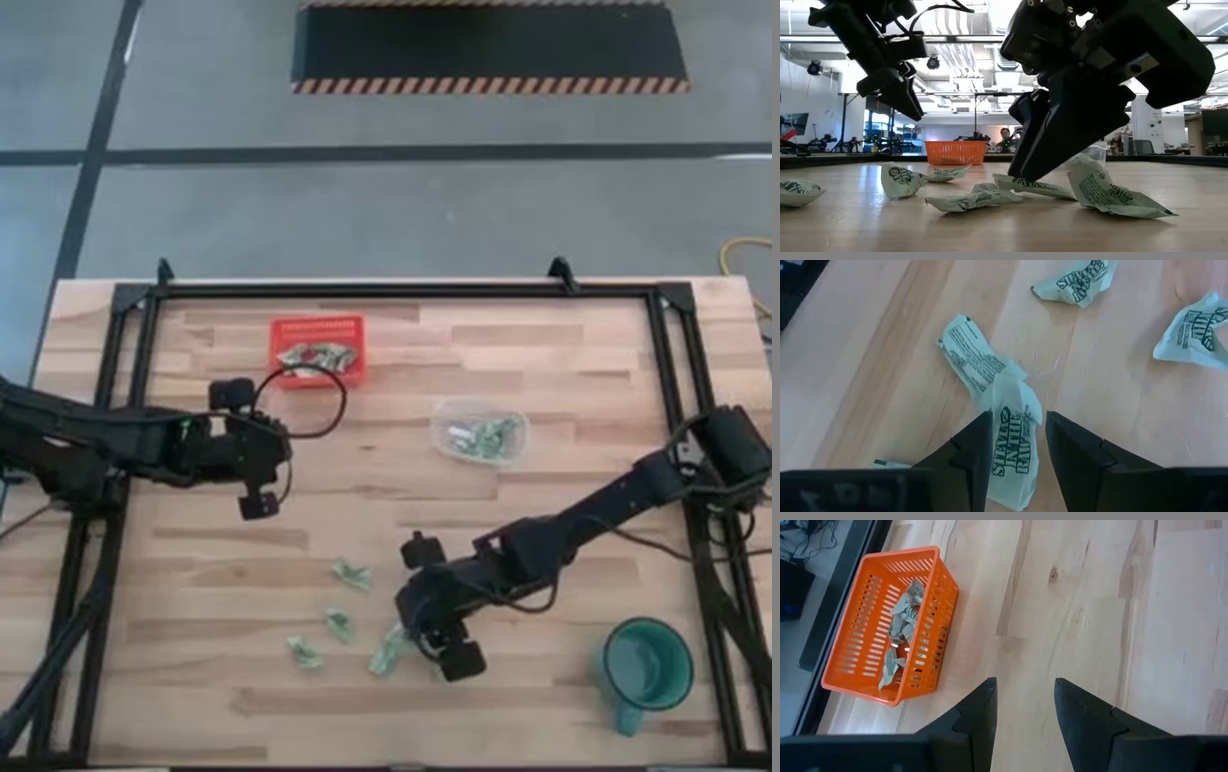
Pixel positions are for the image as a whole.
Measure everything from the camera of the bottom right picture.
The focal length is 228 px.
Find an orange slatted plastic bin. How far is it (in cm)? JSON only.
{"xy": [872, 628], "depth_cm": 26.6}
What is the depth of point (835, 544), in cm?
202.4
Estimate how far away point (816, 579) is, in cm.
200.3
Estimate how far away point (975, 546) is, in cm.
27.2
